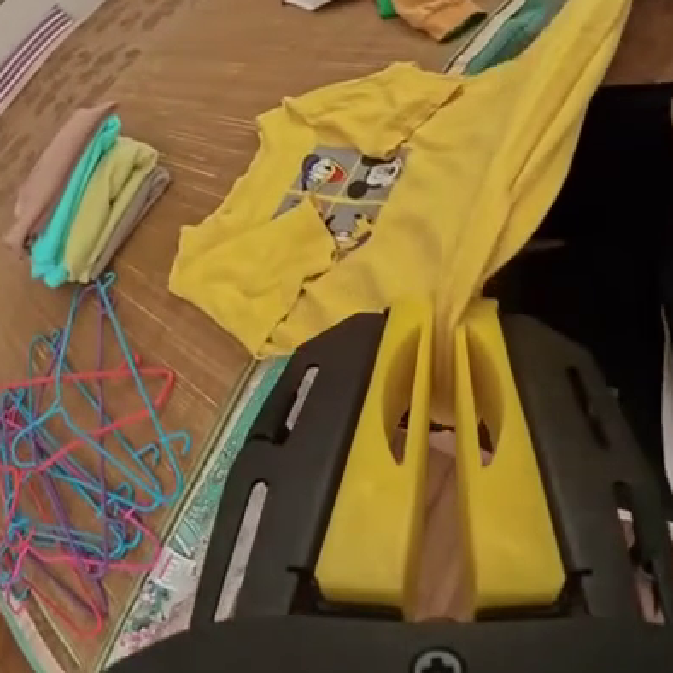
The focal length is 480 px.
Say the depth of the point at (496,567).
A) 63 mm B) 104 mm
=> A
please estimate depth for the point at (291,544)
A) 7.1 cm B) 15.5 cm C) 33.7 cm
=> A
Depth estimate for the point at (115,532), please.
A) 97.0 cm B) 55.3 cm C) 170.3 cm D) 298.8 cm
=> B
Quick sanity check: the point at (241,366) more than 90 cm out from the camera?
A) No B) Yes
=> A
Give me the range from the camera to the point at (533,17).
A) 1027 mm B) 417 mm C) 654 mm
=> C
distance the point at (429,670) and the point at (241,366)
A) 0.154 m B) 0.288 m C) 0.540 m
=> C
